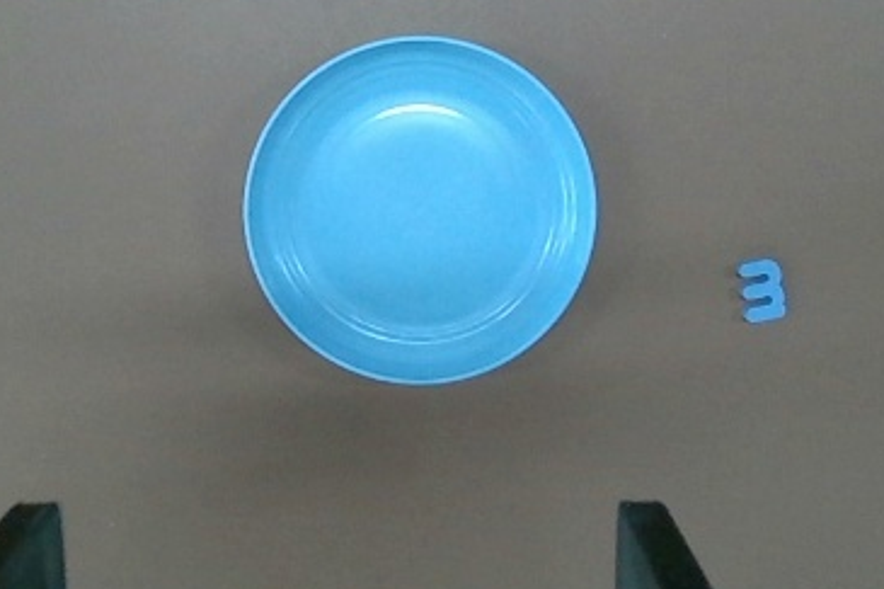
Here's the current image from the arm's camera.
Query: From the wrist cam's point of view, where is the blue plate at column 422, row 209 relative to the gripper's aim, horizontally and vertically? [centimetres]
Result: That's 2.1 cm right and 0.4 cm up.
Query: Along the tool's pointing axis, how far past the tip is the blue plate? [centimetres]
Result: 38.8 cm from the fingertips.
